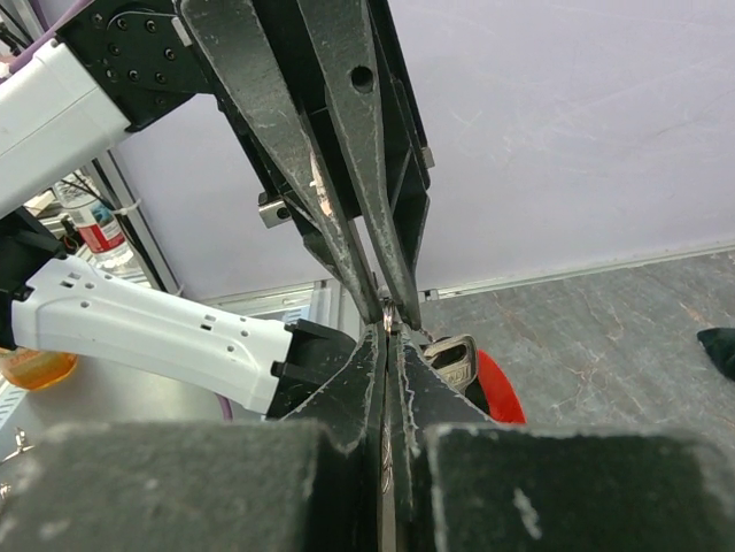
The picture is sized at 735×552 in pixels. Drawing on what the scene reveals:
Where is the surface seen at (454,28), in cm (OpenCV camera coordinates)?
(9.8, -27.8, 55.2)

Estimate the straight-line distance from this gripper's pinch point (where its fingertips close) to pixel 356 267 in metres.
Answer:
0.022

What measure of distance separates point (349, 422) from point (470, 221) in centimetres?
63.4

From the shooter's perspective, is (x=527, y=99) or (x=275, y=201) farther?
(x=527, y=99)

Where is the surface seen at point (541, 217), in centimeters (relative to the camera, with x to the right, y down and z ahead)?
(24.4, -8.1, 68.2)

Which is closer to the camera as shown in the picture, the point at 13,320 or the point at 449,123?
the point at 13,320

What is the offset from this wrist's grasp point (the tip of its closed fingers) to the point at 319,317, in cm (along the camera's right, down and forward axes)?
(-7.0, 3.9, 52.6)

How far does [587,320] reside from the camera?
57.2 centimetres

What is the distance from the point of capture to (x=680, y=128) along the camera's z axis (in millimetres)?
609

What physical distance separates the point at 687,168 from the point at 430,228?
0.353 meters

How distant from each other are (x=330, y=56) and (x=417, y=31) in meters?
0.451

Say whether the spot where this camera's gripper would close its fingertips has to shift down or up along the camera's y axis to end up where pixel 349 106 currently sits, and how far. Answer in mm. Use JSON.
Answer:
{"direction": "up", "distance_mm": 71}

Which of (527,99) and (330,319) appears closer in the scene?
(527,99)

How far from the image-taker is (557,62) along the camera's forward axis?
570 mm

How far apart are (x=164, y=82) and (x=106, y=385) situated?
20.31 inches

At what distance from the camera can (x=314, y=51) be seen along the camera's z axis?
6.37 inches

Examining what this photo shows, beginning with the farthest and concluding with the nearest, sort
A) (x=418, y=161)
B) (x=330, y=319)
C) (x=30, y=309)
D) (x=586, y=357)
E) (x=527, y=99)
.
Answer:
(x=330, y=319) > (x=527, y=99) > (x=586, y=357) > (x=30, y=309) > (x=418, y=161)

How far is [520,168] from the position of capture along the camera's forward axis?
2.107ft

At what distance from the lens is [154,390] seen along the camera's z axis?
62.3cm

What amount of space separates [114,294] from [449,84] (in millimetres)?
428

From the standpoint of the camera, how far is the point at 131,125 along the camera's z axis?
27.7cm

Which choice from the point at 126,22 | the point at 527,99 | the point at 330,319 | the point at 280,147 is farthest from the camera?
the point at 330,319

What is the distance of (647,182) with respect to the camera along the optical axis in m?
0.651

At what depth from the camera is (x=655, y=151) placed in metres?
0.626

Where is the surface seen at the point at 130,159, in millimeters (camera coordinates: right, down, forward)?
(-299, -148, 643)

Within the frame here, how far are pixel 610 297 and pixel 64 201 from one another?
86.0cm

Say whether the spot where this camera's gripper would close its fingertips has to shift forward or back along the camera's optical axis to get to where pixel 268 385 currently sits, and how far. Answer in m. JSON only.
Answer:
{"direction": "forward", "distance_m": 0.237}
